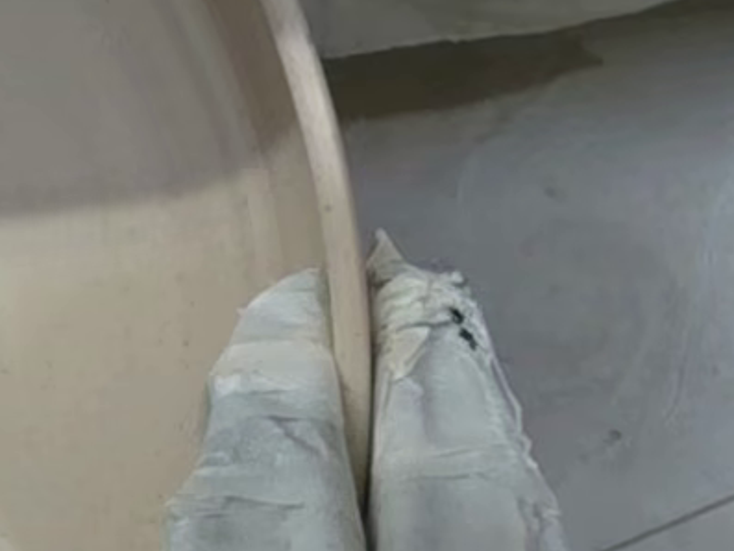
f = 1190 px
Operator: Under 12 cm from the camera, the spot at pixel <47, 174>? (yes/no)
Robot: no
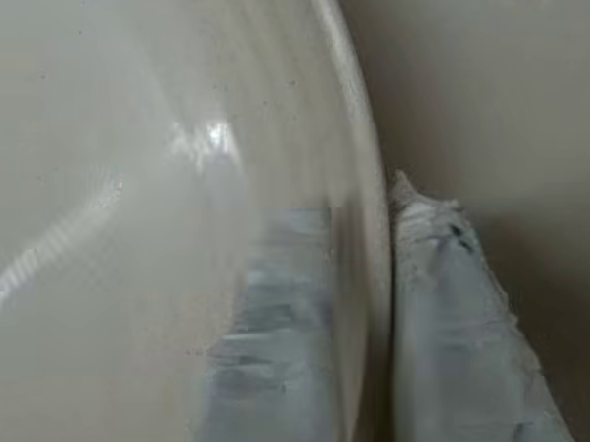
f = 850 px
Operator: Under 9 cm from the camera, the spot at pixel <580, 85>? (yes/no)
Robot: no
